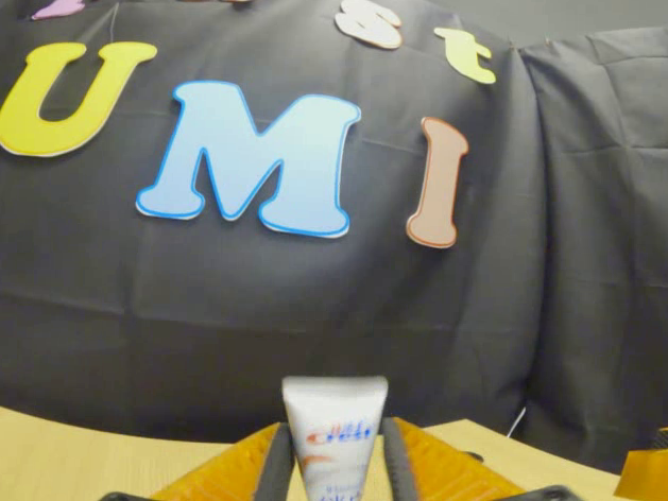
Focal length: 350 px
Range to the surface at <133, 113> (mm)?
562 mm

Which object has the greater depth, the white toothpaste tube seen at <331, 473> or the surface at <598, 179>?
the surface at <598, 179>

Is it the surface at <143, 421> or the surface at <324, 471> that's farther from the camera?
the surface at <143, 421>

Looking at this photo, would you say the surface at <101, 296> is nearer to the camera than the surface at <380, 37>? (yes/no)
yes

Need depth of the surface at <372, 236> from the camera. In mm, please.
735 mm

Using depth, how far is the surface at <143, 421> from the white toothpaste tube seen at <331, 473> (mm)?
608 mm

